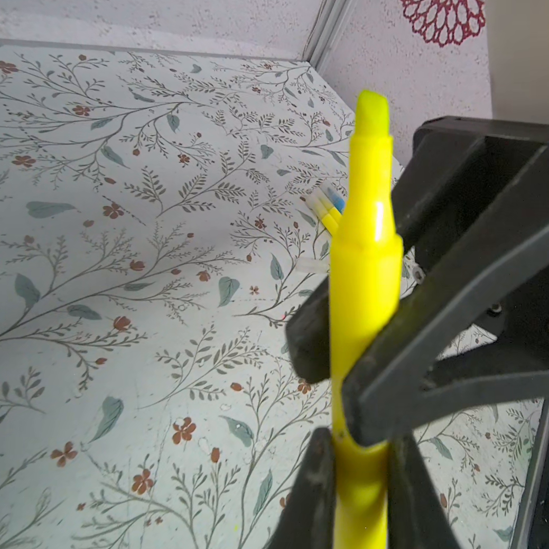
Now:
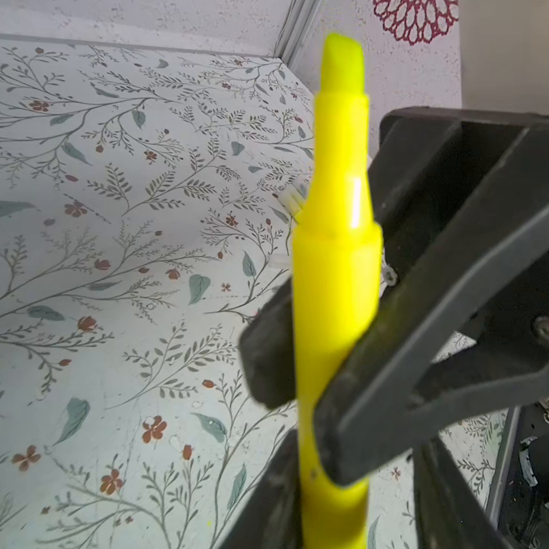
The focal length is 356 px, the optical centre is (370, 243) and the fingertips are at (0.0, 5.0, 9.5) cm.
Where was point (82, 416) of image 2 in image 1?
[116, 415]
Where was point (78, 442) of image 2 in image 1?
[112, 440]
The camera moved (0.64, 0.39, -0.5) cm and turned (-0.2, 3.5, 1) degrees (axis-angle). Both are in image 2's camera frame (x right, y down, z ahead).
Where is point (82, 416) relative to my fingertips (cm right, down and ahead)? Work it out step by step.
Match in image 1: (116, 415)
Lens distortion: small
With the camera's turn undone = (116, 415) rotated by (0.2, -3.5, -1) degrees = (85, 426)
Parallax in y = 426 - 416 = 10 px
Pixels from centre = 426 - 243 = 183 px
Depth = (focal length * move down - pixels from centre * move ahead) / parallax = (356 * 0.39 - 183 * (-0.5)) / 10 = (138.84 - (-91.5)) / 10 = 230.34 / 10 = 23.0 cm
Right of the camera ≈ -18.6 cm
Down from the camera ≈ 10.5 cm
From the fingertips = (right, down, depth) - fingertips = (-18.6, 10.5, 23.0) - (0.0, 5.0, 9.5) = (-18.6, 5.5, 13.5) cm
Is that point where the fingertips would close? no
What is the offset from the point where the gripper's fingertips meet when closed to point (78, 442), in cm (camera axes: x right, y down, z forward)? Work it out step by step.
Match in image 1: (112, 440)
Lens distortion: small
With the camera's turn undone = (112, 440) rotated by (0.2, -3.5, -1) degrees = (82, 453)
Parallax in y = 453 - 442 = 11 px
Pixels from centre = 453 - 243 = 210 px
Depth = (focal length * move down - pixels from centre * move ahead) / parallax = (356 * 0.39 - 210 * (-0.5)) / 11 = (138.84 - (-105)) / 11 = 243.84 / 11 = 22.2 cm
Right of the camera ≈ -18.2 cm
Down from the camera ≈ 11.7 cm
From the fingertips = (right, down, depth) - fingertips = (-18.2, 11.7, 22.2) - (0.0, 5.0, 9.5) = (-18.2, 6.7, 12.7) cm
Is that point where the fingertips would close? no
